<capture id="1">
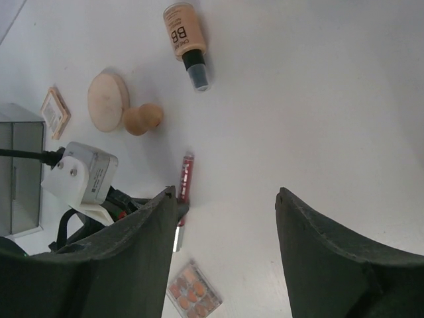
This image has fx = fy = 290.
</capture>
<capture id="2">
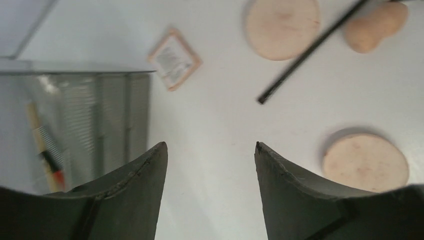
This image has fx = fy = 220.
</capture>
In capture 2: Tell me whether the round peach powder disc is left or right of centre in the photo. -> right
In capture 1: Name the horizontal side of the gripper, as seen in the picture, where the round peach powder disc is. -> left
